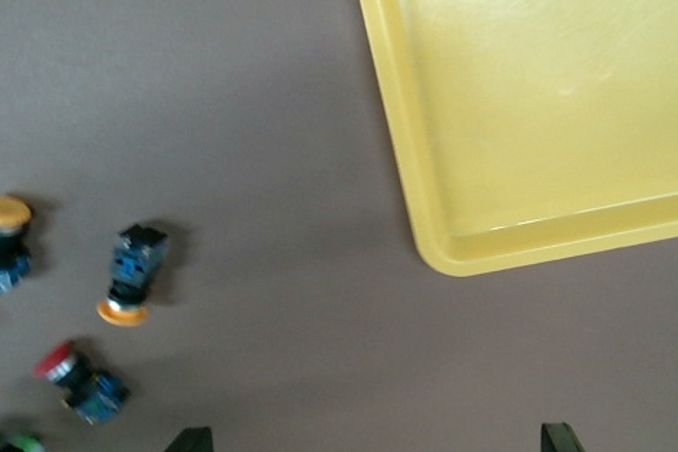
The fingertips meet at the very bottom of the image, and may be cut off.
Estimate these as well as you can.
Operator: sideways move needed to align with the yellow tray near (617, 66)? A rough figure will do.
Robot: Right: 17 centimeters.
Operator: Approach-axis distance from fingertips to the yellow tray, please. A rough figure will do.
Robot: About 27 centimeters.
Operator: From the hand camera, give the yellow tray's vertical offset from the gripper centerline. A rough figure will do.
Robot: Up: 15 centimeters.
